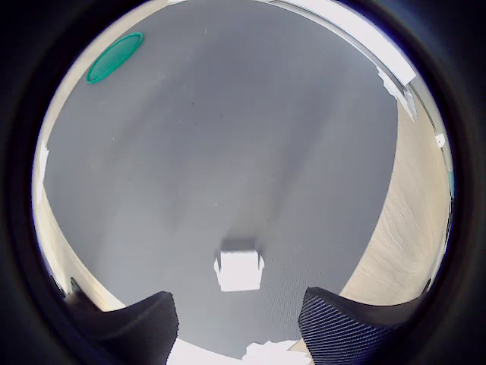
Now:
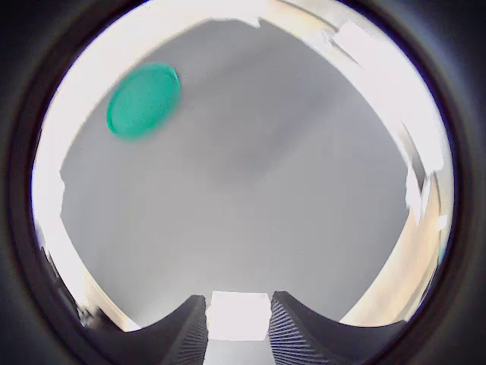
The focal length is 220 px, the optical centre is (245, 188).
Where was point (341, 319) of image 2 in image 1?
[375, 237]
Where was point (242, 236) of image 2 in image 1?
[203, 110]
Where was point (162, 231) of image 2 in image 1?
[120, 132]
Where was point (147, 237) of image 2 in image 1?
[106, 145]
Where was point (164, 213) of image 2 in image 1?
[123, 114]
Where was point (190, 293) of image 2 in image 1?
[149, 203]
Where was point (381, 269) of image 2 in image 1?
[397, 163]
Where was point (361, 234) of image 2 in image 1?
[350, 109]
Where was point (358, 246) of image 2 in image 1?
[354, 122]
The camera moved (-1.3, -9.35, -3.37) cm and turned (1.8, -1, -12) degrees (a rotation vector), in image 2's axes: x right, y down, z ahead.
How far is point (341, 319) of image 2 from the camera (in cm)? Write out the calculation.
Match in image 1: (375, 237)
Lens distortion: too large to triangulate
Depth ~ 18.2 cm
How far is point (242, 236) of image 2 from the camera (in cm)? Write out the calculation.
Match in image 1: (203, 110)
Lens distortion: too large to triangulate
Depth ~ 17.5 cm
